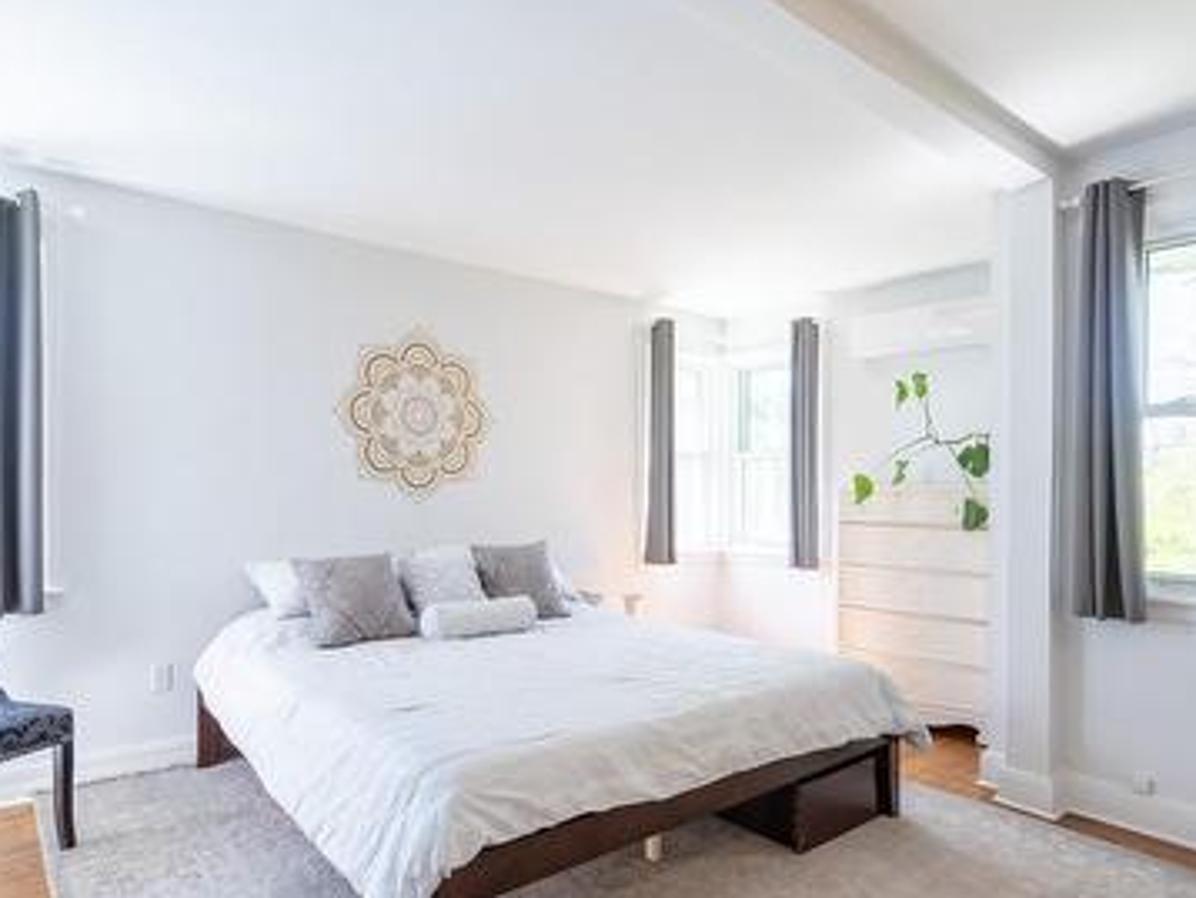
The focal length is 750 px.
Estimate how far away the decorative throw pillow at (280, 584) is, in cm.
333.8
